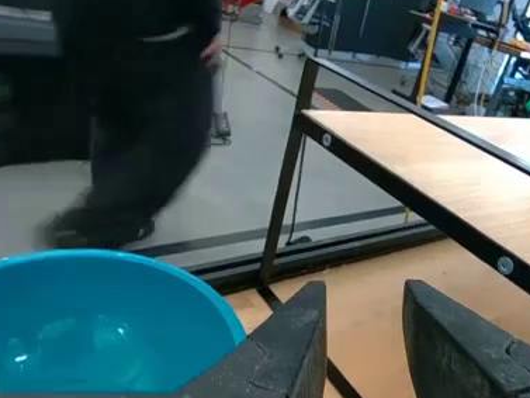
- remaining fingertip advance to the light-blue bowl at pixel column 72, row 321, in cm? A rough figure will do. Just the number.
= 12
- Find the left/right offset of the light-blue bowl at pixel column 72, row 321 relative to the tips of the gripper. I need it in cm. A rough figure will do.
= left 15
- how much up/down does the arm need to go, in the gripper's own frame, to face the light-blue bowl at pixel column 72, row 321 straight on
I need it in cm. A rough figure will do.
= down 8
